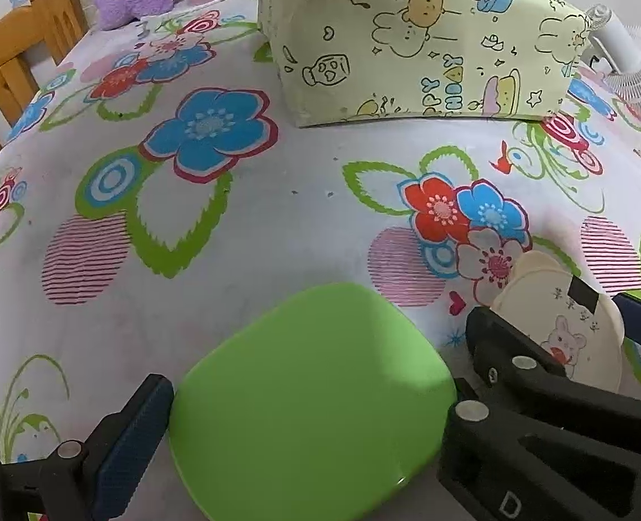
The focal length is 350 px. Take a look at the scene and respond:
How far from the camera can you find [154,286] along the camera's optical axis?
0.444 ft

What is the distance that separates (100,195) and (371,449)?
7.23 inches

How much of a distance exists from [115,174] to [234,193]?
8.2 cm

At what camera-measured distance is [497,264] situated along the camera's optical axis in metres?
0.143

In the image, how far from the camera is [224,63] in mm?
241

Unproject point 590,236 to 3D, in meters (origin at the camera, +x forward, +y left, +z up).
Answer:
(0.155, -0.156, 0.017)

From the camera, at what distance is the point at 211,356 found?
0.352ft

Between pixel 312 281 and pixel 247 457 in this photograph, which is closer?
pixel 247 457

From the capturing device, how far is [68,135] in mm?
202

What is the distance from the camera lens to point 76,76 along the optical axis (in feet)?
0.864

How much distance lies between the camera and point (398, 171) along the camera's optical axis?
171 mm

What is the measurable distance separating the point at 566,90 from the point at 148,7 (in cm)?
48.9

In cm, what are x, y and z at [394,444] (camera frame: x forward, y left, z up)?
(8.8, -2.2, -5.2)

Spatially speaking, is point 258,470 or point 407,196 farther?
point 407,196

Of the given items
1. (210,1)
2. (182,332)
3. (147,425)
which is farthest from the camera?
(210,1)

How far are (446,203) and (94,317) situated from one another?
172mm

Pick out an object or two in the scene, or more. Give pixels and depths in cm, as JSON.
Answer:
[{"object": "green plate", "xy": [312, 416], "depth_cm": 9.3}, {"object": "wrapped box", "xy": [412, 28], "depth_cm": 13.7}, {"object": "floral tablecloth", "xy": [300, 181], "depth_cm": 16.6}]

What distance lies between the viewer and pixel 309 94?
0.166 m
